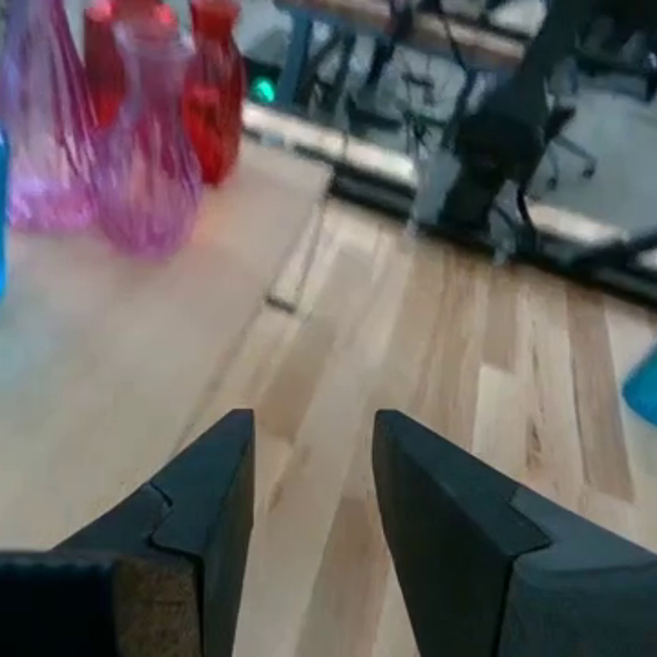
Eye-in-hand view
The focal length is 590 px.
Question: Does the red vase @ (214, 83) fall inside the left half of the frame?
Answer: Yes

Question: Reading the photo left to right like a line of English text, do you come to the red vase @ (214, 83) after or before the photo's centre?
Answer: Before

